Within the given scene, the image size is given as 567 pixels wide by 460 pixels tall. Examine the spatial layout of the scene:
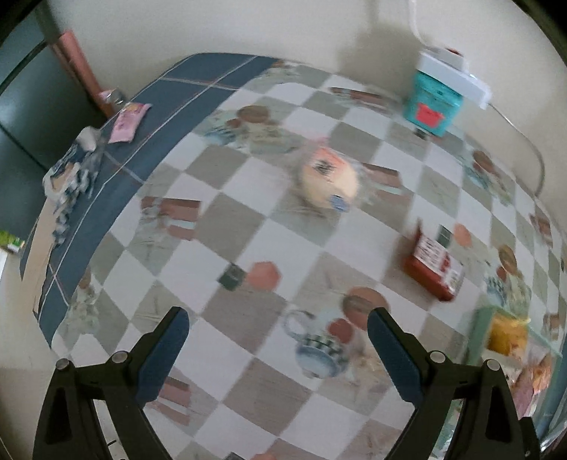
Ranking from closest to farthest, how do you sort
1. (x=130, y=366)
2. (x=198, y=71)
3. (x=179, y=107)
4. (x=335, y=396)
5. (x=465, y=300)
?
(x=130, y=366)
(x=335, y=396)
(x=465, y=300)
(x=179, y=107)
(x=198, y=71)

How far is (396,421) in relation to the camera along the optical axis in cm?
14.8

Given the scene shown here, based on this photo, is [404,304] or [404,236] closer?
[404,304]

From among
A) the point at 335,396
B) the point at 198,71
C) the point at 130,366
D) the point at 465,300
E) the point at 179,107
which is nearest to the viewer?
the point at 130,366

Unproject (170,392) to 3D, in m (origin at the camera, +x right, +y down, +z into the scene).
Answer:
(-0.115, 0.165, 0.169)

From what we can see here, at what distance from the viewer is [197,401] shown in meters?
0.167

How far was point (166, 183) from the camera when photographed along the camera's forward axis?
0.883 feet

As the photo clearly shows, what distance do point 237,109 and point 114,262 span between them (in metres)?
0.283

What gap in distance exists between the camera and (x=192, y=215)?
24.8 centimetres

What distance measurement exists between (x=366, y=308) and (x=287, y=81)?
0.378 metres

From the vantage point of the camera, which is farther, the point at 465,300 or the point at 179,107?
the point at 179,107

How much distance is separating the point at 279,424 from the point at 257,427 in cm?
2.2

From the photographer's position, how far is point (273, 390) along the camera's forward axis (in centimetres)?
17.3

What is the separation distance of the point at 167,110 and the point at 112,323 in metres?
0.361

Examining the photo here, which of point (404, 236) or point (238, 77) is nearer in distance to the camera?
point (404, 236)

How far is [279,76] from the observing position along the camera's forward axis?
0.356 meters

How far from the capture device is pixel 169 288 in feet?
0.705

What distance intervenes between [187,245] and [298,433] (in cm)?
22.8

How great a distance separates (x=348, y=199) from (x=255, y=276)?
0.116 metres

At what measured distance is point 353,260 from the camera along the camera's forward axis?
22.0cm

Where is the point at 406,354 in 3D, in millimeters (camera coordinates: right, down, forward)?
(47, 46, 68)

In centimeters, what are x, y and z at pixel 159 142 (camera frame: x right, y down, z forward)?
(-19.3, -14.1, 30.4)

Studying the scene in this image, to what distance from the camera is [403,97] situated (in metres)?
0.328
